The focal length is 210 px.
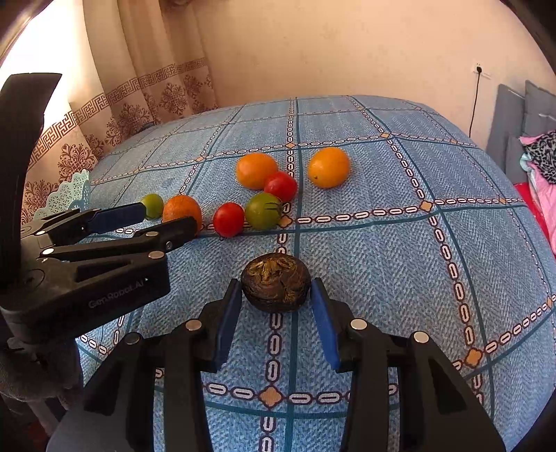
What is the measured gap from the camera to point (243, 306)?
0.132 metres

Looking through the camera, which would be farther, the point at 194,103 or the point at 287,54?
the point at 194,103

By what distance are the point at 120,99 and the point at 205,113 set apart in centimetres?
35.3

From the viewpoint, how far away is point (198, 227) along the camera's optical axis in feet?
0.555

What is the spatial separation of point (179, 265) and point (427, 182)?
0.242m

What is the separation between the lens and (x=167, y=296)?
0.144 metres

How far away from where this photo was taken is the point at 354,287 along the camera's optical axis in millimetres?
128

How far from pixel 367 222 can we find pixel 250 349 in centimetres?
12.5

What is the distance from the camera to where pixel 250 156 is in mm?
199

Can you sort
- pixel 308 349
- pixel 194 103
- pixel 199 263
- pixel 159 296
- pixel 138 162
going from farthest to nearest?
pixel 194 103
pixel 138 162
pixel 199 263
pixel 308 349
pixel 159 296

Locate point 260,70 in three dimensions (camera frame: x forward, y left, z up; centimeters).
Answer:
(85.7, 8.0, 79.4)

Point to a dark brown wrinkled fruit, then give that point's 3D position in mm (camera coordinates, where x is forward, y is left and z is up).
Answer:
(275, 278), at (113, 0, -26)

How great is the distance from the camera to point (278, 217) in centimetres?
16.1

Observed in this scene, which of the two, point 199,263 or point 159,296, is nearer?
point 159,296

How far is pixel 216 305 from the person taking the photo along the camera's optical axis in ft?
0.296

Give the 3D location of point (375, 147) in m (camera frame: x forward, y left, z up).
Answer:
(0.225, -0.119, 0.098)

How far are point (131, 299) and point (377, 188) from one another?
20.1 centimetres

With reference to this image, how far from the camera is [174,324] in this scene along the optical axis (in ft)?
0.418
